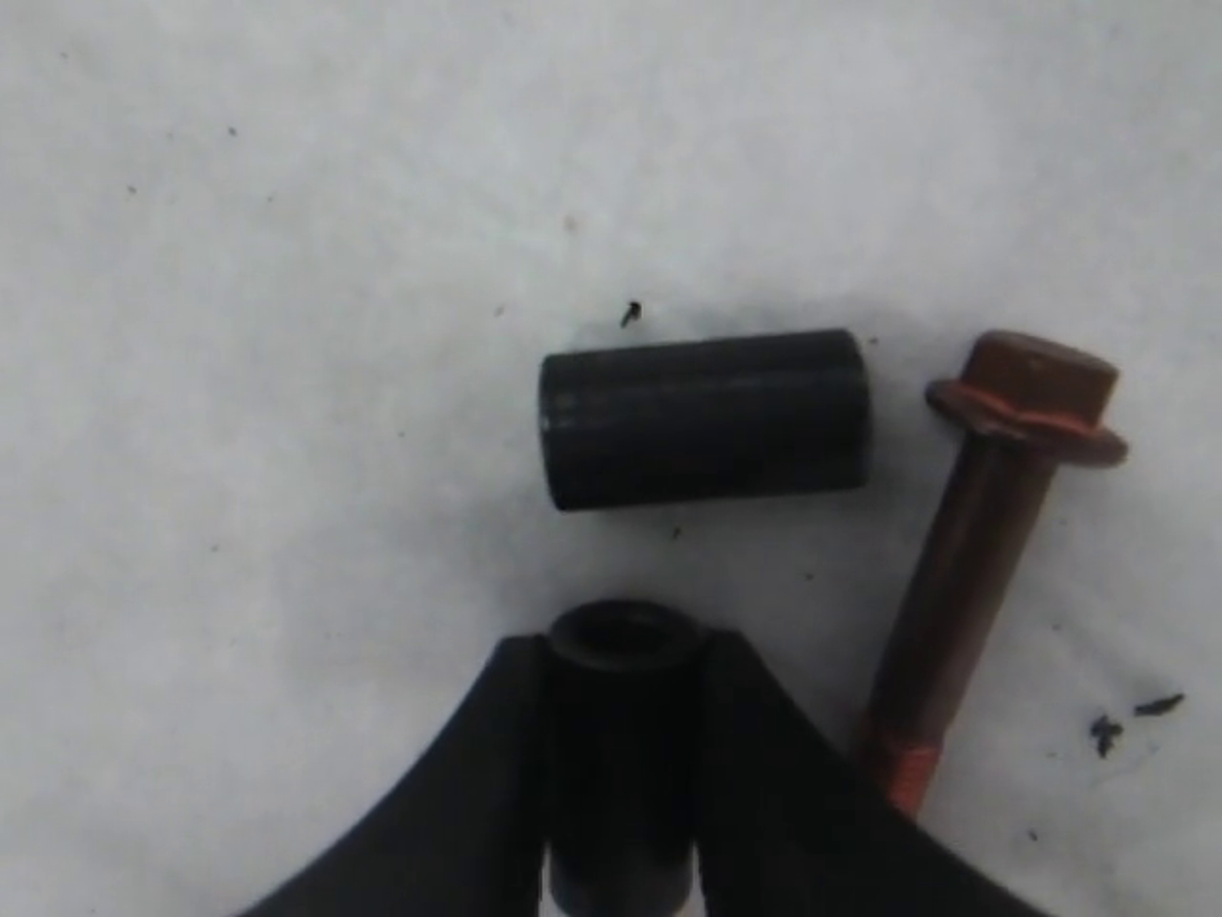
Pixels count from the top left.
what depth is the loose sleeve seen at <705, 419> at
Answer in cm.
Estimated at 9.9 cm.
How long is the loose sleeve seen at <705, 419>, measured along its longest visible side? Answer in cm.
Roughly 3.5 cm.
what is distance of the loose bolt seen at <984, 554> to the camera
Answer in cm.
Its depth is about 10.4 cm.
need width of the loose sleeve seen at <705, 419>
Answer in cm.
That'd be about 1.7 cm.
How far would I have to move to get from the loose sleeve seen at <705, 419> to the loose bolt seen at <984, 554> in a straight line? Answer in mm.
Straight line: 35 mm.
